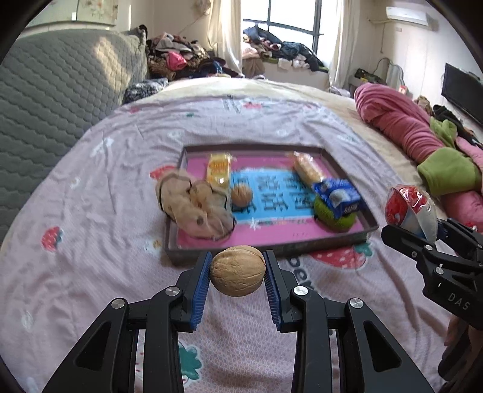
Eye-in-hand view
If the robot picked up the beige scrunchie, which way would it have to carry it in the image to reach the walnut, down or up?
Down
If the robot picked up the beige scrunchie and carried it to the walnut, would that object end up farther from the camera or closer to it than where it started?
Closer
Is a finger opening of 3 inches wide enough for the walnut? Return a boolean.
True
